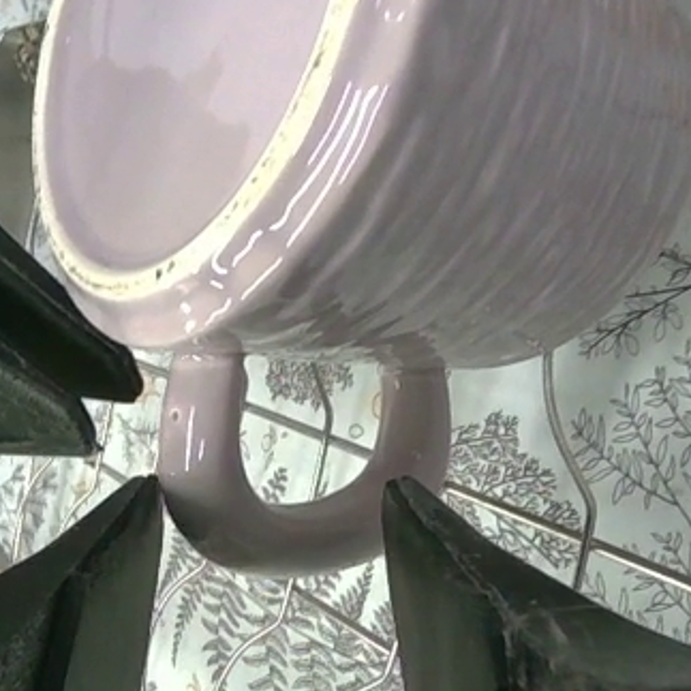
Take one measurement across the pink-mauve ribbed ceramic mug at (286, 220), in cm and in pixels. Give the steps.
Physical size: about 10.9 cm
Endpoints: (43, 220), (672, 220)
Apparent size = 672 - 43 = 629 px
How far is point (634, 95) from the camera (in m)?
0.122
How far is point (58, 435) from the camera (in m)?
0.157
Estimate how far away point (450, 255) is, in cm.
11.3
